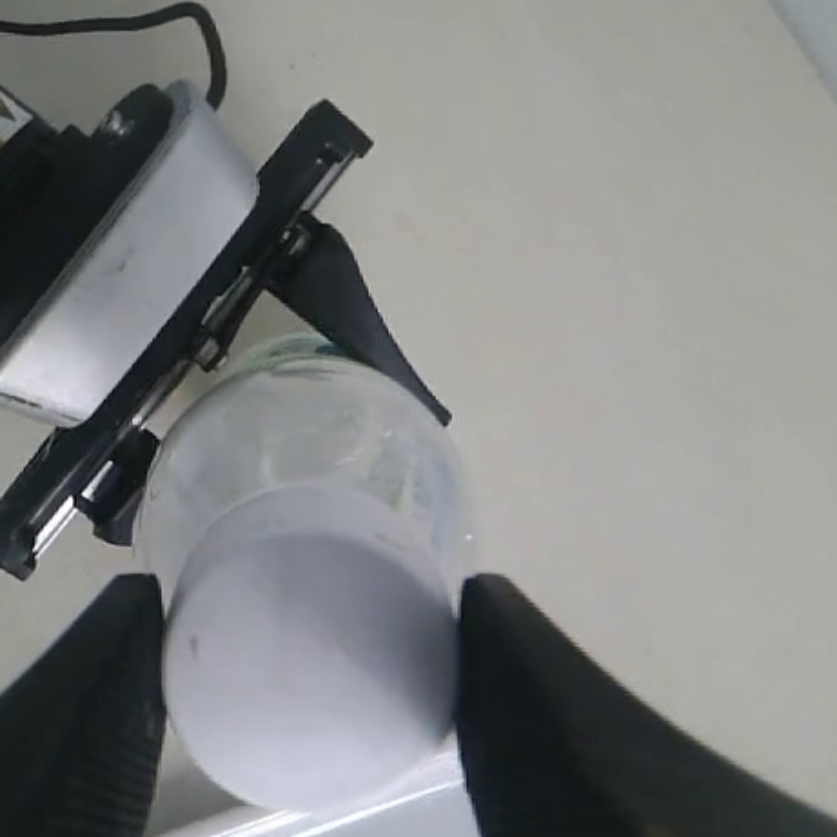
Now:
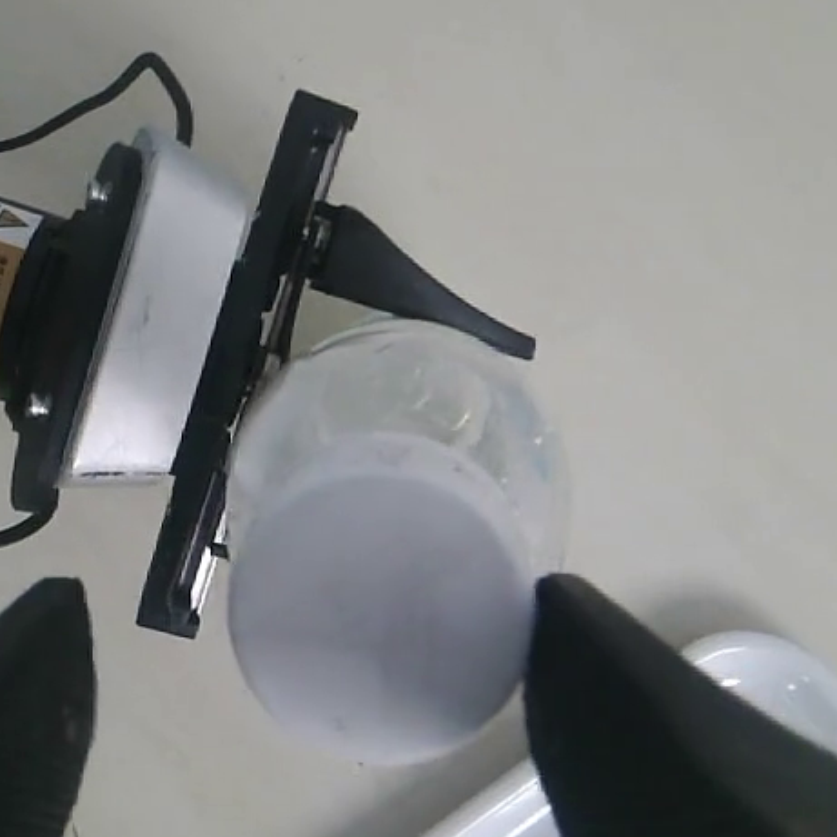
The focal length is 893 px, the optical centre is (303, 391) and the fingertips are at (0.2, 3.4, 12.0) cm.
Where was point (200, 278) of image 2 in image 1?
[188, 248]
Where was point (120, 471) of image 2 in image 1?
[37, 403]
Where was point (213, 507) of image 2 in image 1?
[93, 461]
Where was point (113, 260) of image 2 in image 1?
[109, 197]
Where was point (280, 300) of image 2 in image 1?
[234, 289]
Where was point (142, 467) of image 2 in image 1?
[60, 408]
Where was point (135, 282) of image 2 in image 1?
[125, 228]
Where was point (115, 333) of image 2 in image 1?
[86, 269]
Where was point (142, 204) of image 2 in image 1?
[161, 155]
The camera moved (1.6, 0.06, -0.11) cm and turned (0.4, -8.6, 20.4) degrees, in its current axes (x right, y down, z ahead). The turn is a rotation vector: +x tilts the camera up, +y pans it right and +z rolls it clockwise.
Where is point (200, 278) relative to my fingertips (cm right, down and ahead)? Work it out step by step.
Same point in image 1: (188, 248)
Lens distortion: small
With the camera's turn undone = (188, 248) rotated by (-0.4, 8.6, -20.4) degrees = (279, 281)
Disparity in x = 279 - 200 = 79 px
Pixels from centre = 279 - 303 = -24 px
Depth = (focal length * move right - pixels from centre * move ahead) / disparity = (893 * 1.6 - (-24) * (-0.11)) / 79 = (1428.8 - 2.64) / 79 = 1426.16 / 79 = 18.1 cm
Right of the camera = (x - centre x) * depth / focal length = (200 - 303) * 18.1 / 893 = -2.1 cm
Down from the camera = (y - centre y) * depth / focal length = (278 - 391) * 18.1 / 893 = -2.3 cm
From the fingertips = (right, down, depth) - fingertips = (-2.1, -2.3, 18.1) - (0.2, 3.4, 12.0) = (-2.3, -5.7, 6.1) cm
Would closing now pinch that exact spot? no
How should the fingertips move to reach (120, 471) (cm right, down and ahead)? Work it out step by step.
Same point in image 1: (37, 403)
Lens distortion: small
With the camera's turn undone = (37, 403) rotated by (-0.4, 8.6, -20.4) degrees = (196, 475)
Disparity in x = 196 - 120 = 76 px
Pixels from centre = 196 - 303 = -107 px
Depth = (focal length * move right - pixels from centre * move ahead) / disparity = (893 * 1.6 - (-107) * (-0.11)) / 76 = (1428.8 - 11.77) / 76 = 1417.03 / 76 = 18.6 cm
Right of the camera = (x - centre x) * depth / focal length = (120 - 303) * 18.6 / 893 = -3.8 cm
Down from the camera = (y - centre y) * depth / focal length = (471 - 391) * 18.6 / 893 = 1.7 cm
From the fingertips = (right, down, depth) - fingertips = (-3.8, 1.7, 18.6) - (0.2, 3.4, 12.0) = (-4.0, -1.7, 6.6) cm
Would closing now pinch that exact spot? no
